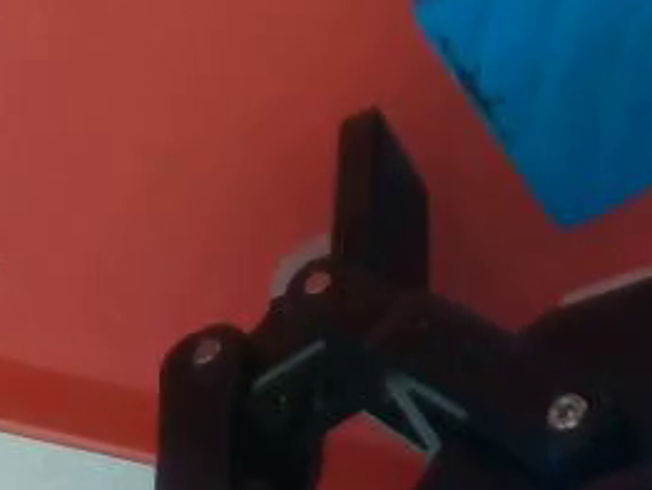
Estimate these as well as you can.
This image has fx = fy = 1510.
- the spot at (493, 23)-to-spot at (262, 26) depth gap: 7 cm.
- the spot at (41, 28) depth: 30 cm.
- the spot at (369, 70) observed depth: 30 cm.
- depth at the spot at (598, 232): 31 cm.
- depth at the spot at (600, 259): 32 cm.
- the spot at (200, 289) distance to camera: 33 cm.
